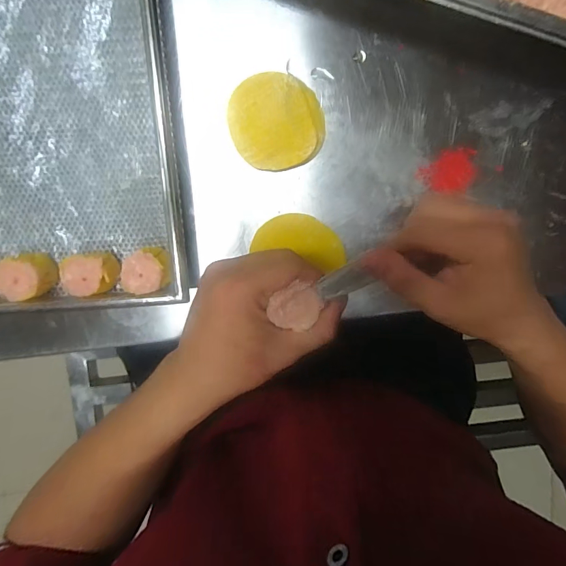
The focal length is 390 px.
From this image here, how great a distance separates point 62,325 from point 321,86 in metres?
0.32

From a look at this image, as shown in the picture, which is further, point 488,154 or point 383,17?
point 488,154

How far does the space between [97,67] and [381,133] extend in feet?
0.80

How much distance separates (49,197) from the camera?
33.7cm

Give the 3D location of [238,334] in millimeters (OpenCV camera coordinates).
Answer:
(-26, 28, 239)

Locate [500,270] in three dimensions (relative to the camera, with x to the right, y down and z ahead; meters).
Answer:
(0.134, -0.009, 0.235)

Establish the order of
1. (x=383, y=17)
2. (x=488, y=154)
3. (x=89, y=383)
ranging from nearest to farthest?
1. (x=383, y=17)
2. (x=488, y=154)
3. (x=89, y=383)

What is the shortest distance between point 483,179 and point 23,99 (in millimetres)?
402

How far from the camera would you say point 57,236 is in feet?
1.13

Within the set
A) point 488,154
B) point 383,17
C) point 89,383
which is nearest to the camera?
point 383,17

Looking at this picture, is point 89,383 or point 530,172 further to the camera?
point 89,383

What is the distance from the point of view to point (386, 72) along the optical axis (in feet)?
1.04

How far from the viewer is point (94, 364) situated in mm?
624

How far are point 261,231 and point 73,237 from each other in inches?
6.42

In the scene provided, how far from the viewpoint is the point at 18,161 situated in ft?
1.08

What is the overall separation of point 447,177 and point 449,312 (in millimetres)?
150

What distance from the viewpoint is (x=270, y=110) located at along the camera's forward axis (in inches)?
12.29

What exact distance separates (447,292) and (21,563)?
0.34 metres

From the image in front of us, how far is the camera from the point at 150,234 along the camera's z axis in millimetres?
341

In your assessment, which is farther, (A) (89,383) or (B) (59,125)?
(A) (89,383)

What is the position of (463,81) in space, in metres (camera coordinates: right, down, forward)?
(0.162, -0.182, 0.321)

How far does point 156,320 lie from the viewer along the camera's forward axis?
375 mm

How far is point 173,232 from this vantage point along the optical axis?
1.055 feet
